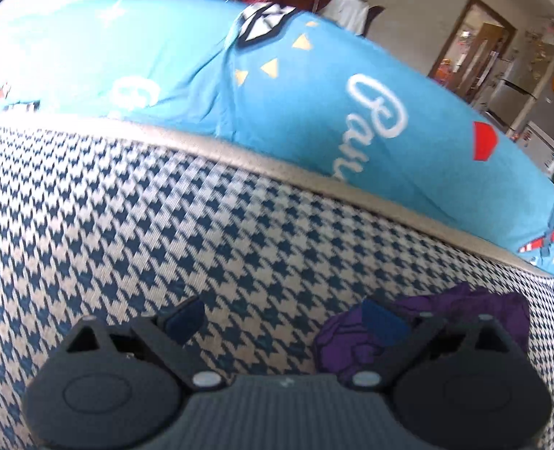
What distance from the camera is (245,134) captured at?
0.308m

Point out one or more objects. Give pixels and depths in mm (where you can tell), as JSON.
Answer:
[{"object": "purple garment", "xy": [461, 312]}, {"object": "houndstooth cushion", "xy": [208, 221], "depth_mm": 243}]

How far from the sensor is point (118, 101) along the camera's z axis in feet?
0.931

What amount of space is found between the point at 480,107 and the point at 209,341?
10.700 ft

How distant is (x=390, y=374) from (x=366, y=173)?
0.299m

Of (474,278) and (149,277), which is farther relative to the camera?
(474,278)

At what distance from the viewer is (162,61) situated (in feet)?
0.855

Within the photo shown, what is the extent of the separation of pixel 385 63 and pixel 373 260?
23.3cm

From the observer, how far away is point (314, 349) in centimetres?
19.0

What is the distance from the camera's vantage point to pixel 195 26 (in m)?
0.244

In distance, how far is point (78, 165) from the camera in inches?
9.50

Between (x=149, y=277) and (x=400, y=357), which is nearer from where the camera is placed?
(x=400, y=357)

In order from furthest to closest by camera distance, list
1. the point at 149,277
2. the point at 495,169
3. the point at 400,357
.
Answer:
the point at 495,169 > the point at 149,277 > the point at 400,357

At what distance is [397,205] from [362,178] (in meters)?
0.064

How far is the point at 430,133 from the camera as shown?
0.292m

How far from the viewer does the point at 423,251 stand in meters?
0.308

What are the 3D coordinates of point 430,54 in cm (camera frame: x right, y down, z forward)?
(233.7, -267.5, 300.6)

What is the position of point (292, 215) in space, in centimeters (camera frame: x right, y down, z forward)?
(1.7, -1.0, 27.8)
